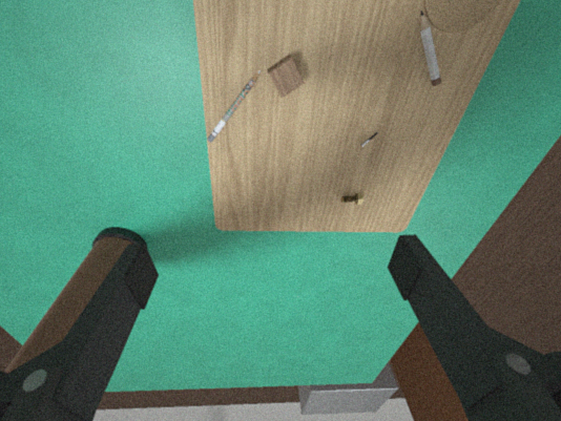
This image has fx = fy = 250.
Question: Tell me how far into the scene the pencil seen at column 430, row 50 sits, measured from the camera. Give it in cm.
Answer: Looks like 30.9 cm.

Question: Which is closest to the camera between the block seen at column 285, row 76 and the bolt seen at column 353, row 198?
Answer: Should be the block.

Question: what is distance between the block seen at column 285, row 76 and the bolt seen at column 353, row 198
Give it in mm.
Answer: 227 mm

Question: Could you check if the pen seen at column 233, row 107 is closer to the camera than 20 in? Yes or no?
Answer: yes

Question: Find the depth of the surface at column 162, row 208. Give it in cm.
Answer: The surface at column 162, row 208 sits about 42.8 cm away.

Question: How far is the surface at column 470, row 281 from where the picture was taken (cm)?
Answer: About 220.8 cm.

